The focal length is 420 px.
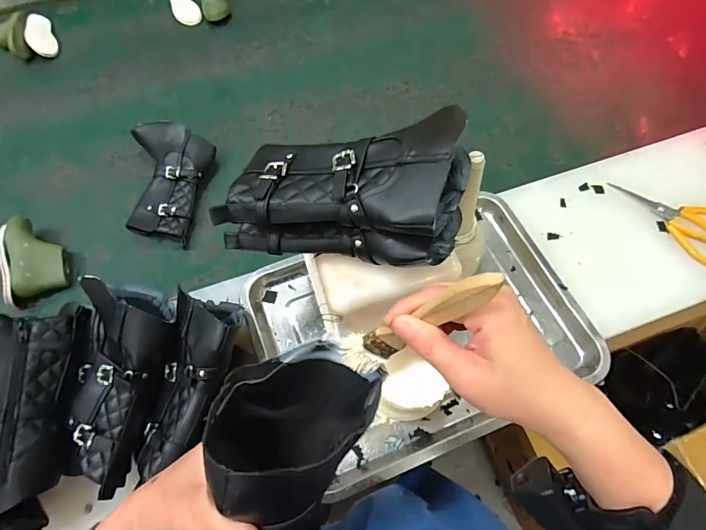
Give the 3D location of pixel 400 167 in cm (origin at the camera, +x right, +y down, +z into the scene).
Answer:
(3.7, -7.6, 32.4)

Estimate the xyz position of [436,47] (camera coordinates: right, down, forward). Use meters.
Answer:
(0.167, -0.434, 0.831)

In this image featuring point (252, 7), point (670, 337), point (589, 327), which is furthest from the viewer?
point (670, 337)

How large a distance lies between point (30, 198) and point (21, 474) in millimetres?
480

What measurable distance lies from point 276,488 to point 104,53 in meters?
0.985

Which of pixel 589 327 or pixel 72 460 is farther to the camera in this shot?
pixel 589 327

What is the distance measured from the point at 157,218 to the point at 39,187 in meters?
0.239

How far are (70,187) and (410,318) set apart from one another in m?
0.712

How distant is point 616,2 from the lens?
0.912m

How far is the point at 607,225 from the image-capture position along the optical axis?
59.3 centimetres

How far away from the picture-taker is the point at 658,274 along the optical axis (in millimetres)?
553

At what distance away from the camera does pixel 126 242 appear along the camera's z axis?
0.665m

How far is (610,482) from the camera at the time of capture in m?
0.223

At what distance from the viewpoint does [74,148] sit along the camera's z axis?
0.752 m

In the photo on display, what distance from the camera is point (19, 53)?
851 millimetres

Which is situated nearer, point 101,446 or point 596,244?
point 101,446

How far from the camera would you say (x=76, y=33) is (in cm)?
91.5

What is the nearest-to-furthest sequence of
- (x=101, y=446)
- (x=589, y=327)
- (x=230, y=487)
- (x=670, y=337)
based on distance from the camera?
1. (x=230, y=487)
2. (x=101, y=446)
3. (x=589, y=327)
4. (x=670, y=337)

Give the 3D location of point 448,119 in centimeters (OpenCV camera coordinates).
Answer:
(8.0, -12.1, 34.6)

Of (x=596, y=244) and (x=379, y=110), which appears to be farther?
(x=379, y=110)

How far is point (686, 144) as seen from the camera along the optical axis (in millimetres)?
650

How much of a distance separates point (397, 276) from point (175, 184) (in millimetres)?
453

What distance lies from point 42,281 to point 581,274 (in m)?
0.752
